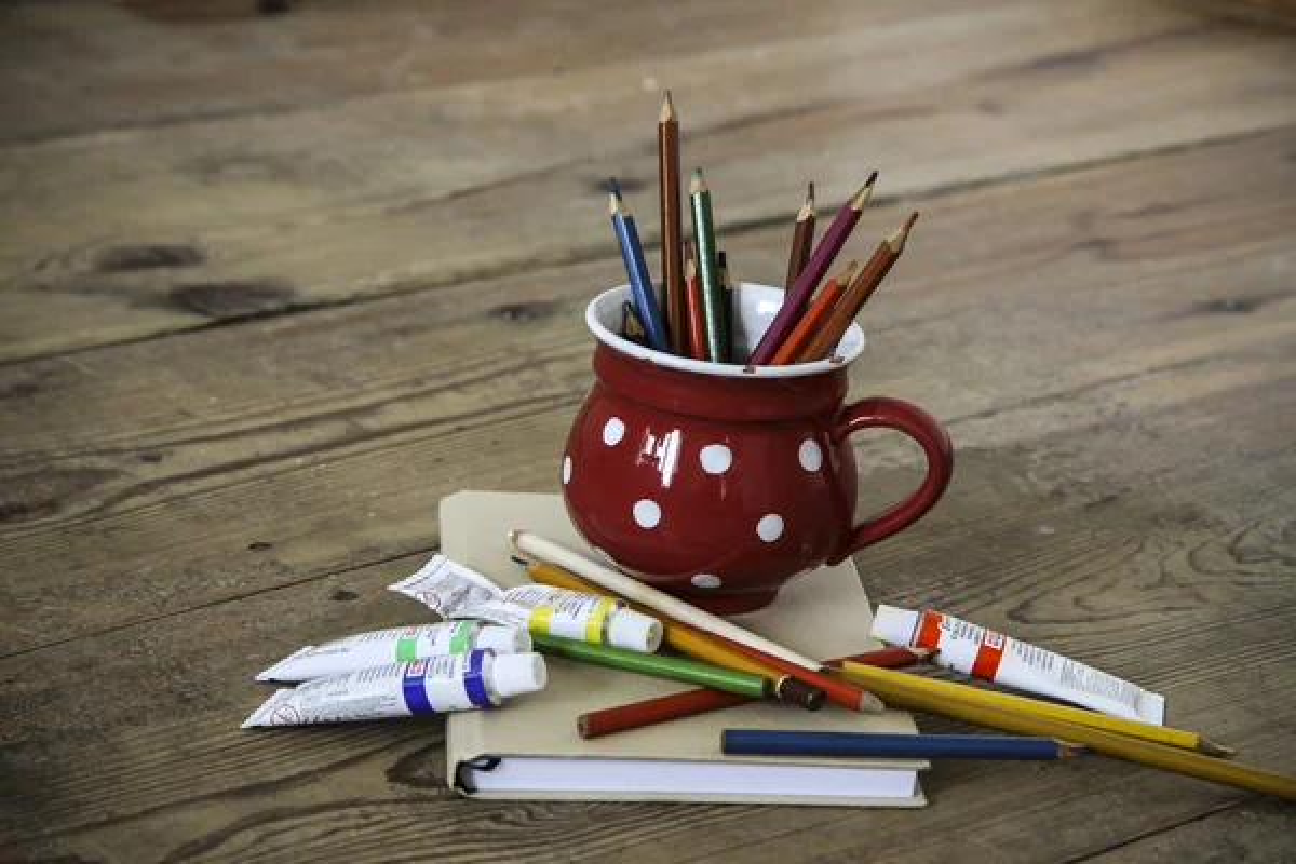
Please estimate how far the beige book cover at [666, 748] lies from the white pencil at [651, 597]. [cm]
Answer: roughly 7.7 centimeters
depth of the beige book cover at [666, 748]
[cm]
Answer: Somewhere near 86.4 centimeters.
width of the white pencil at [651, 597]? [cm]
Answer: I'd say 0.7 centimeters.
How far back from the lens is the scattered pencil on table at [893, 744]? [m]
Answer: Close to 0.863 meters.
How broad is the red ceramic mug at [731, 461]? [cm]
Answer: Approximately 13.9 centimeters.
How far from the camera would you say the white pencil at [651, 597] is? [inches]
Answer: Estimated at 36.4 inches.
